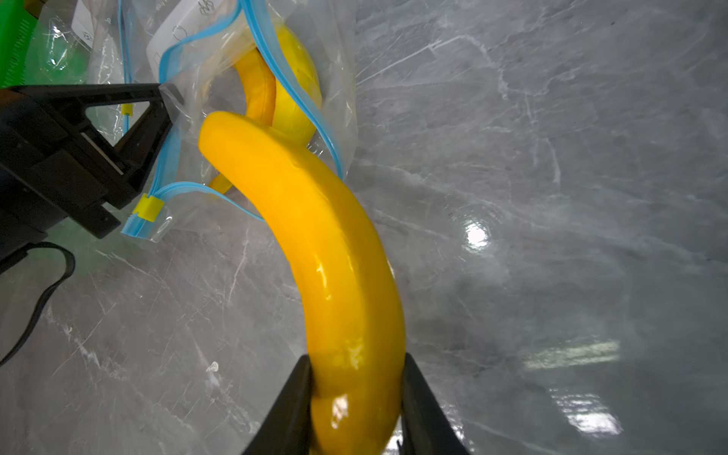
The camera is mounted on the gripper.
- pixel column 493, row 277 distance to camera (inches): 5.8
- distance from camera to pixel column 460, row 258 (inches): 6.2
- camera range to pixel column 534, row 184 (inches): 5.9
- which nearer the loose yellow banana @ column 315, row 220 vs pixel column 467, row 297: loose yellow banana @ column 315, row 220
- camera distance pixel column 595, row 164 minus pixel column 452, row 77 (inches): -1.7
